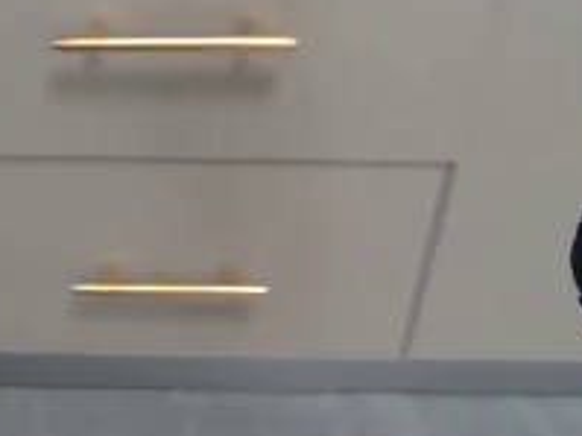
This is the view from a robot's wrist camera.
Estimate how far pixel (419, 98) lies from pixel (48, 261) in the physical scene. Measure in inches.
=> 11.8 in
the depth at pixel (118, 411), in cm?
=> Looks like 86.8 cm.
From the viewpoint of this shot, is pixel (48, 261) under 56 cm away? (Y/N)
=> N.
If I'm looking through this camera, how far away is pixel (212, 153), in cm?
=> 66.0 cm, roughly.
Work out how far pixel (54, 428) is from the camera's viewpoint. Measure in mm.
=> It's 849 mm away.
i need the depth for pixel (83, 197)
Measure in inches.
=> Pixel (83, 197) sits about 26.6 in away.
